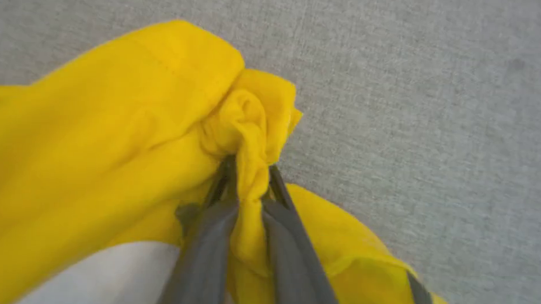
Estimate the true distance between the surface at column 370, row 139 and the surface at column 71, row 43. 12.6 cm
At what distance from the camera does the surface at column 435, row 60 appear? 12.8 cm
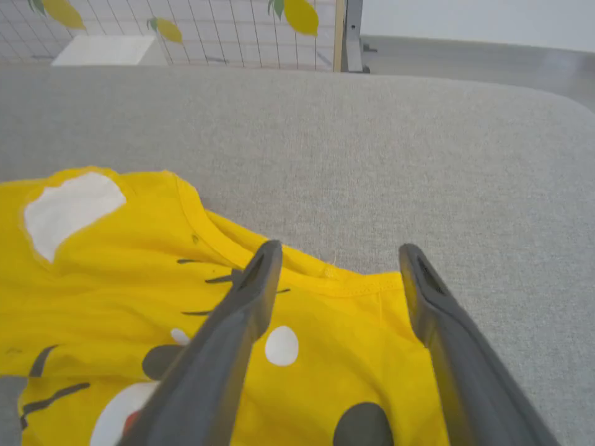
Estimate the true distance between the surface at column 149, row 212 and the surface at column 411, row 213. 18.5 cm
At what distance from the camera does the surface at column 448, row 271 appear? 19.7 cm
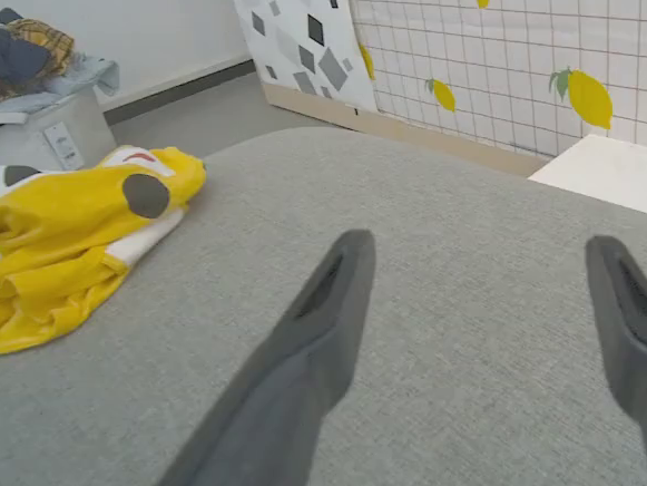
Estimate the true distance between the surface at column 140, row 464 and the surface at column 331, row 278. 18.4 cm
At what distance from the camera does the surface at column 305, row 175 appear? 45.0 cm
